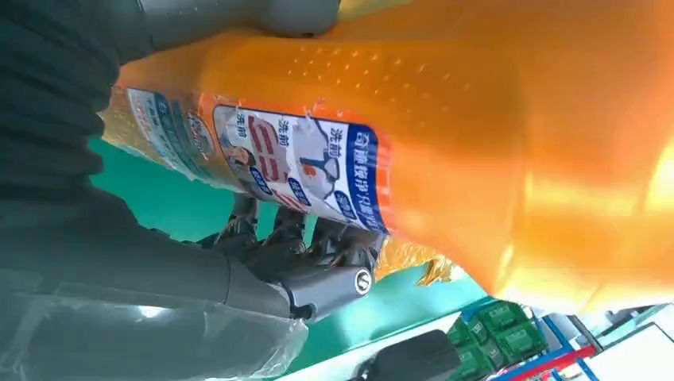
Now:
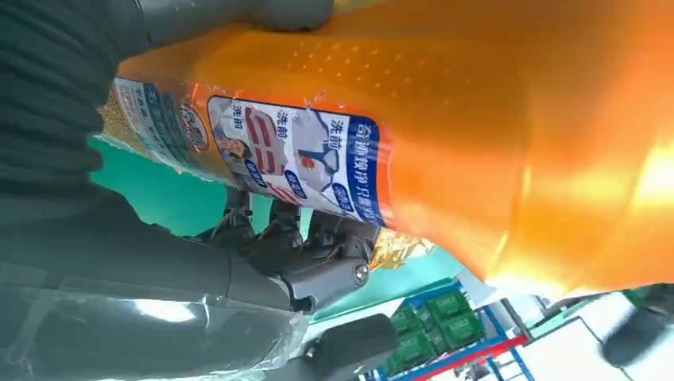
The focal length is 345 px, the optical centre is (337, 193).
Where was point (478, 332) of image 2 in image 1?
[538, 344]
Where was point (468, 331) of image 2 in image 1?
[527, 343]
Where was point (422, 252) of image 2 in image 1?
hidden
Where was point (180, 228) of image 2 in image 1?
hidden
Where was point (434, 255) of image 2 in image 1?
hidden
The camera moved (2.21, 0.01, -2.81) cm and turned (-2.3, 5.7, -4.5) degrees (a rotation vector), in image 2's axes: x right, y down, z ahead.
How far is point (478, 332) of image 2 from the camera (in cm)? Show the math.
Match in image 1: (538, 344)
Lens distortion: small
With the camera's turn undone = (538, 344) rotated by (2.3, -5.7, 4.5) degrees = (481, 334)
Disparity in x = 481 - 478 = 3 px, too small to triangulate
Depth: about 280.6 cm
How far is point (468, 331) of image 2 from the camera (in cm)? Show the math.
Match in image 1: (527, 343)
Lens distortion: small
With the camera's turn undone = (527, 343) rotated by (2.3, -5.7, 4.5) degrees = (471, 333)
Disparity in x = 471 - 468 = 3 px, too small to triangulate
Depth: about 282.2 cm
